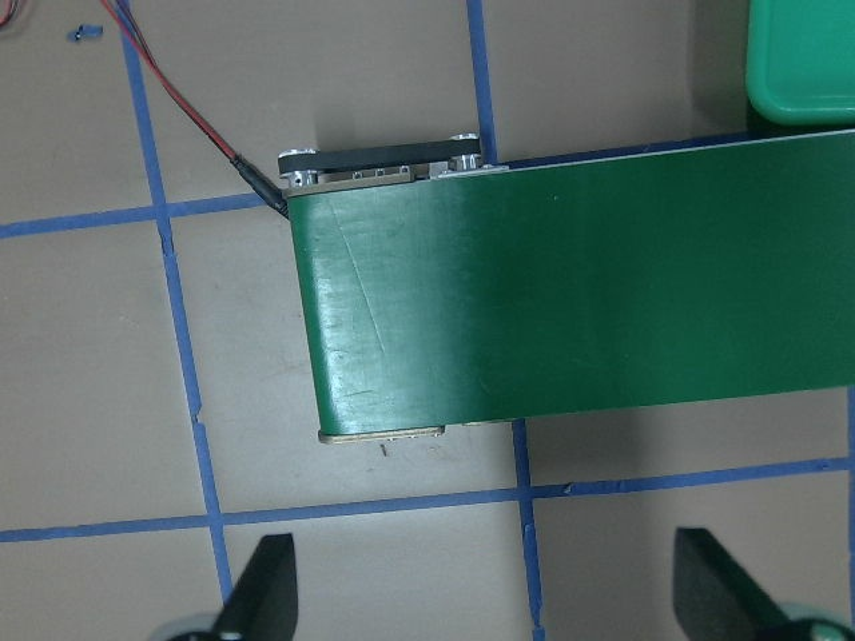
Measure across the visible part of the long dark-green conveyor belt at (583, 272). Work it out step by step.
Real size ≈ 14.6 cm
Edge pixels: (571, 164), (600, 407)
Apparent size = √((600 − 571)² + (407 − 164)²) = 245 px
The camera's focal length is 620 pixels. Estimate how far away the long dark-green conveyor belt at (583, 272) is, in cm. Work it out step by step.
Depth = focal length × real size ÷ apparent size = 620 × 14.6 ÷ 245 = 36.9 cm
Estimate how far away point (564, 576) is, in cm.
47.3
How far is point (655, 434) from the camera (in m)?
0.453
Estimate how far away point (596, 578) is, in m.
0.472
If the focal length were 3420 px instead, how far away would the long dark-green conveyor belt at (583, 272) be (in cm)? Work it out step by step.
Depth = focal length × real size ÷ apparent size = 3420 × 14.6 ÷ 245 = 203.8 cm
